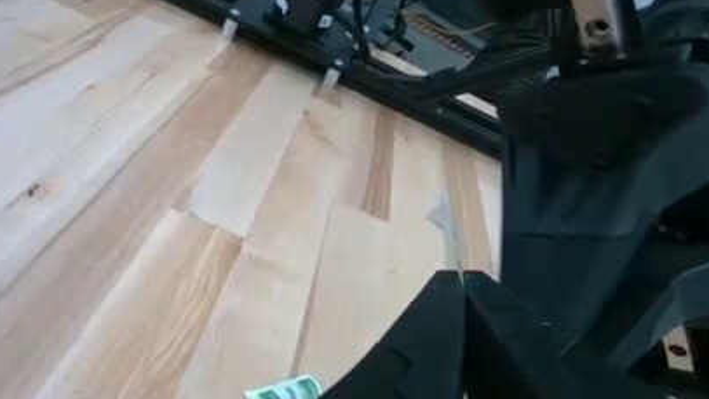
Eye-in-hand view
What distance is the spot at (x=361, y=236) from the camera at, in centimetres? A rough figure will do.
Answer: The camera is 38 cm from the spot at (x=361, y=236).
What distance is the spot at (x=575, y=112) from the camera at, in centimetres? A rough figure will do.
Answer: The camera is 14 cm from the spot at (x=575, y=112).
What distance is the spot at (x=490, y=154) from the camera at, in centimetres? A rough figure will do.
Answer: The camera is 60 cm from the spot at (x=490, y=154).
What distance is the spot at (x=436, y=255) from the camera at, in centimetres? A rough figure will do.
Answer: The camera is 40 cm from the spot at (x=436, y=255).
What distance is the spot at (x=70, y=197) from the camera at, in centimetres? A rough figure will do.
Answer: The camera is 30 cm from the spot at (x=70, y=197).
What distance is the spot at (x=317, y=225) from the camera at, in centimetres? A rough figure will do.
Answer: The camera is 37 cm from the spot at (x=317, y=225).
